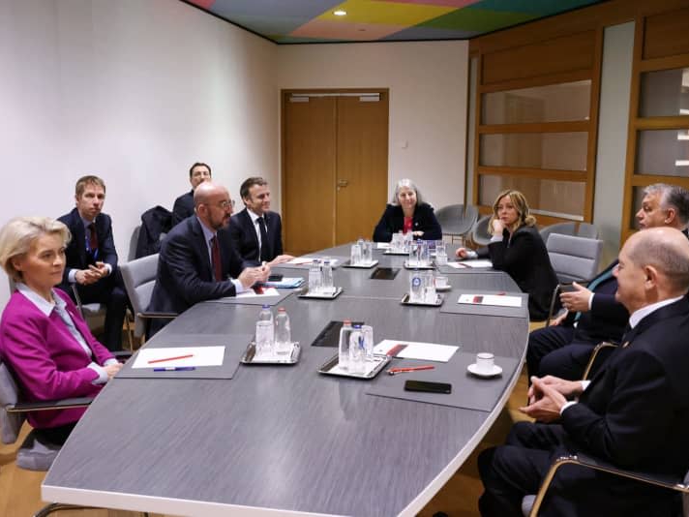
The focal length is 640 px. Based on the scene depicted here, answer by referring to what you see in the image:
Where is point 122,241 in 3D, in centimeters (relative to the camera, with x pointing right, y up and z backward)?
(-208, 16, -604)

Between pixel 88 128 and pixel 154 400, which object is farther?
pixel 88 128

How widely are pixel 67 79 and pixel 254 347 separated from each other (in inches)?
149

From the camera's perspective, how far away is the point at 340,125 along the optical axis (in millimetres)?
9565

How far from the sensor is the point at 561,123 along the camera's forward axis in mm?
7311

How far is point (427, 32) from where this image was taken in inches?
329

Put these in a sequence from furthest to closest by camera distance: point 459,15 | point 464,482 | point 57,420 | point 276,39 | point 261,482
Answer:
point 276,39, point 459,15, point 464,482, point 57,420, point 261,482

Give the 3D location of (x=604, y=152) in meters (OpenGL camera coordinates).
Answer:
(2.74, 1.12, -6.72)

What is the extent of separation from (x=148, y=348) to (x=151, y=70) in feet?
14.8

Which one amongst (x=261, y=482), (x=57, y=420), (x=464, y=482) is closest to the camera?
(x=261, y=482)

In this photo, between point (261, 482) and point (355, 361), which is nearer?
point (261, 482)

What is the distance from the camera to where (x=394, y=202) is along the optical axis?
592 cm

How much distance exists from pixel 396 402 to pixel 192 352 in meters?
0.90

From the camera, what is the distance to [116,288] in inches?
193

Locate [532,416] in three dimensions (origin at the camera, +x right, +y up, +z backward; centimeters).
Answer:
(67, -57, -229)

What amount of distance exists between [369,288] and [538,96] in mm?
5049

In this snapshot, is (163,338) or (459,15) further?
(459,15)

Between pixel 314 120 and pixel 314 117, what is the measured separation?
1.7 inches

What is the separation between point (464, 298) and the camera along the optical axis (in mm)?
3433

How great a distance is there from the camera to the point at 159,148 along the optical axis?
655 cm

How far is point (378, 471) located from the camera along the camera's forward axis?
158 centimetres

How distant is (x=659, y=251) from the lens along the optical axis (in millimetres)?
1924

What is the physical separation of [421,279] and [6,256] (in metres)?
1.93
